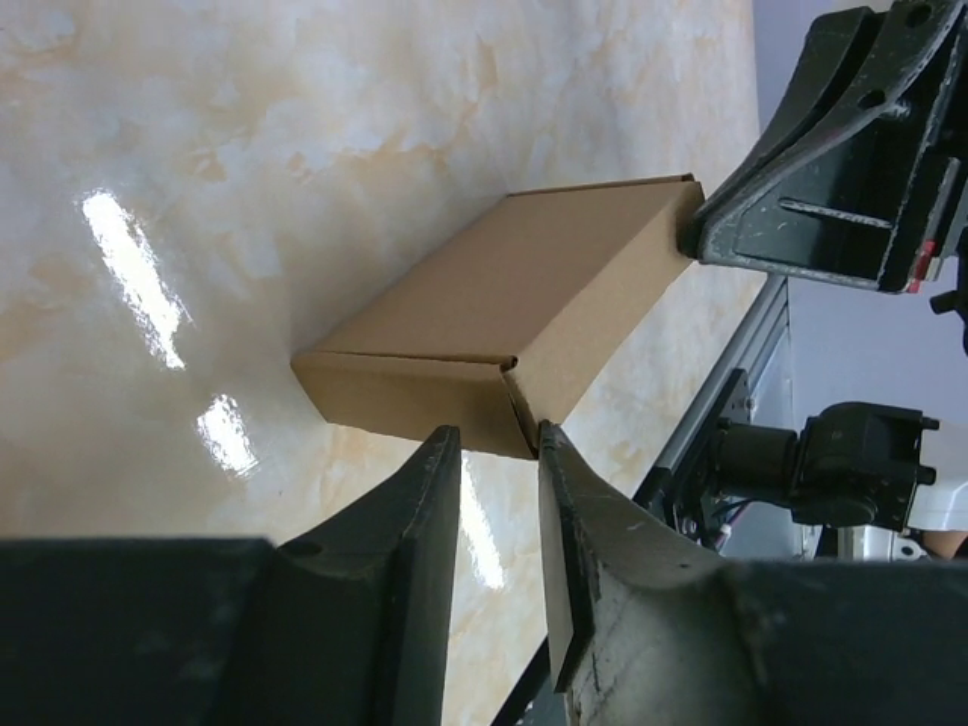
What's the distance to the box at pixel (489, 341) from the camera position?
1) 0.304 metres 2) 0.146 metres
2
